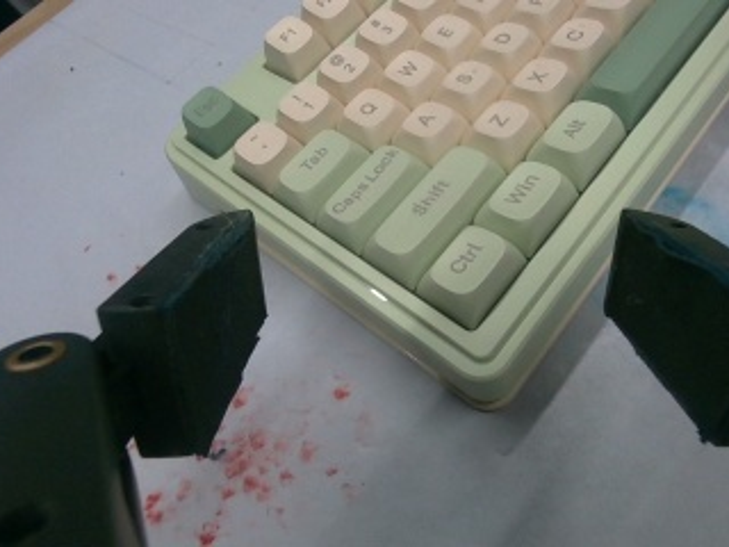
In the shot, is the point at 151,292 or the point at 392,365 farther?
the point at 392,365

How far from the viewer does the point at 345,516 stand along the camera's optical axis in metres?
0.12

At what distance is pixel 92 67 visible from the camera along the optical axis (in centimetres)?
28.9

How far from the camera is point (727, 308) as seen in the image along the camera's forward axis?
69 mm

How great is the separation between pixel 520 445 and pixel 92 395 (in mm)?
93

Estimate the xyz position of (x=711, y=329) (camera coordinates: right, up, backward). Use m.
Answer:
(0.055, -0.009, -0.073)

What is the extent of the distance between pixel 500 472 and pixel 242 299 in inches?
2.88

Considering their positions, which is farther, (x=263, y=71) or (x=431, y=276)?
(x=263, y=71)

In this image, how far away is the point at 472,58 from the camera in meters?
0.15

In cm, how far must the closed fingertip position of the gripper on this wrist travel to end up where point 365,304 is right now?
2.8

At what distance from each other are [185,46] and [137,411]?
243 mm

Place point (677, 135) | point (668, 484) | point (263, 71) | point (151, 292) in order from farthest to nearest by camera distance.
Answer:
1. point (263, 71)
2. point (677, 135)
3. point (668, 484)
4. point (151, 292)

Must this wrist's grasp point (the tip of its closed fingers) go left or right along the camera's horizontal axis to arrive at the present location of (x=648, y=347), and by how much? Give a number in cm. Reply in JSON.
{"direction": "right", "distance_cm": 3.8}

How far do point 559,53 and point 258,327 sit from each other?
113 mm

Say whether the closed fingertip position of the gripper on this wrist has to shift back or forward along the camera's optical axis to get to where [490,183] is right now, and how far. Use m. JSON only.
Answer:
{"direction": "forward", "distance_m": 0.021}

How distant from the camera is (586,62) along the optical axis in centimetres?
13.5

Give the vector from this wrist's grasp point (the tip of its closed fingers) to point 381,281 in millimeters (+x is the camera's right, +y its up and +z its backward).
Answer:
(-10, -6, -20)

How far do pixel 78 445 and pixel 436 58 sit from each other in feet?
0.46

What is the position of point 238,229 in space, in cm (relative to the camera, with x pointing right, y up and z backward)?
(-2.4, 0.9, -9.8)

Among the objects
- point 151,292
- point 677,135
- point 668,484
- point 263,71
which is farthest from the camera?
point 263,71

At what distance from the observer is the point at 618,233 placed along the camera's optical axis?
3.72 inches

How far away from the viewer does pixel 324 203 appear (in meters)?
0.14

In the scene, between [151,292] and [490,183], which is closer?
[151,292]

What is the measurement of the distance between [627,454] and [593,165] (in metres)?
0.07

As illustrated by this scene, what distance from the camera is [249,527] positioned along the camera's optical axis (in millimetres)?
131

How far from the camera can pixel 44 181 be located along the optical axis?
0.24 m

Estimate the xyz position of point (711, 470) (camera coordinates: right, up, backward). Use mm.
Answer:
(76, -43, -101)
